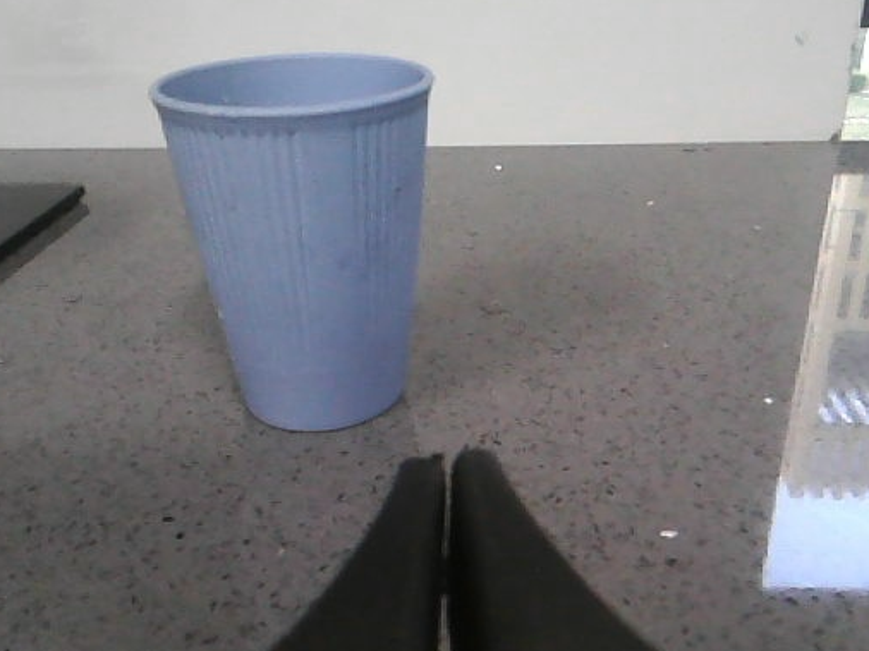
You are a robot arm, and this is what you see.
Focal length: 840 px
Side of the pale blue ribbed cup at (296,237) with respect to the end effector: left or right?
left
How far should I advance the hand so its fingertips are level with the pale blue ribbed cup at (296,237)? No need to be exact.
approx. 13 cm
